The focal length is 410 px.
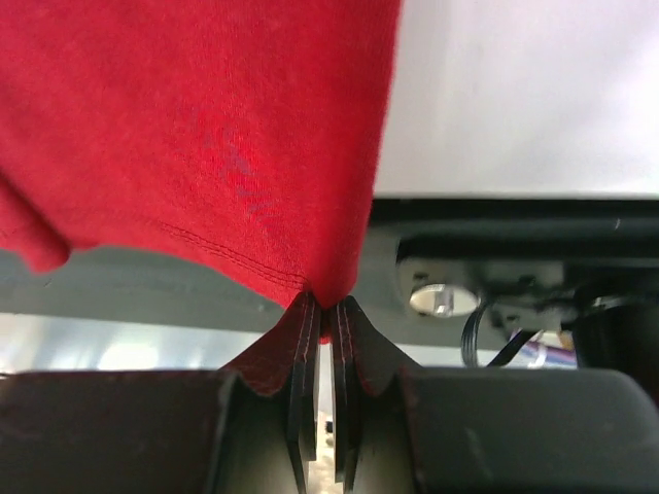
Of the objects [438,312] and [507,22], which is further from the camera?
[438,312]

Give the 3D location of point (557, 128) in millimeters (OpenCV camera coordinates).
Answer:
(58, -30, 102)

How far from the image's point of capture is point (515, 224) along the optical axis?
13.8 cm

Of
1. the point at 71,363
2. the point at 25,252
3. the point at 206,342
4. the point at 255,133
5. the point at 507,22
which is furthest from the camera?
the point at 71,363

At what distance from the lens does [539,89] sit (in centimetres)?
9.3

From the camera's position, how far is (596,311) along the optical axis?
13.8cm

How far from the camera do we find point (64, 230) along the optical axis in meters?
0.172

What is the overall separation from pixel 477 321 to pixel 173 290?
0.175m

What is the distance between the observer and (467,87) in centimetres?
9.7

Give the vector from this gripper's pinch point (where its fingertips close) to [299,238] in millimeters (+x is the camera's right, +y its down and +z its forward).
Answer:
(-6, -21, -16)

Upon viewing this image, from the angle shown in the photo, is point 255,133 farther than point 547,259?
No

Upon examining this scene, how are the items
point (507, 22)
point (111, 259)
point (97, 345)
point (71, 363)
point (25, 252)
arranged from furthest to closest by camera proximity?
point (71, 363)
point (97, 345)
point (111, 259)
point (25, 252)
point (507, 22)

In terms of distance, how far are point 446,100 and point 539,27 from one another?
0.97 inches

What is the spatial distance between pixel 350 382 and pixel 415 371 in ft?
0.126

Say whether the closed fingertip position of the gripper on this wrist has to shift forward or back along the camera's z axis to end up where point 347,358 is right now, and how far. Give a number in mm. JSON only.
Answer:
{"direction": "back", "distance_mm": 65}

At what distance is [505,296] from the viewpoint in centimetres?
16.1

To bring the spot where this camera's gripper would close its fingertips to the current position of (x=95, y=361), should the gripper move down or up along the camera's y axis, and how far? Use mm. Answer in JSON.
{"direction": "down", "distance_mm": 124}

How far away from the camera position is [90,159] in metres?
0.139

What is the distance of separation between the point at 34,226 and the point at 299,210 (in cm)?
12.1

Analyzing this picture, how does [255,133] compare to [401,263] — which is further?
[401,263]

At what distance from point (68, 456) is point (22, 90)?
5.23 inches

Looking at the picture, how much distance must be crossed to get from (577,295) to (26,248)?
22.0 cm

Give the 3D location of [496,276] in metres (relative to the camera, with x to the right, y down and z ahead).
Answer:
(0.062, 0.011, 0.149)

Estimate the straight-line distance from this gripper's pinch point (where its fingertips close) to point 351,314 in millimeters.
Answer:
35

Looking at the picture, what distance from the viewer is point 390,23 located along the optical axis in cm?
8.3

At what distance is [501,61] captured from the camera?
0.293ft

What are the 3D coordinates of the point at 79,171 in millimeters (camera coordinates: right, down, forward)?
(-89, -27, 145)
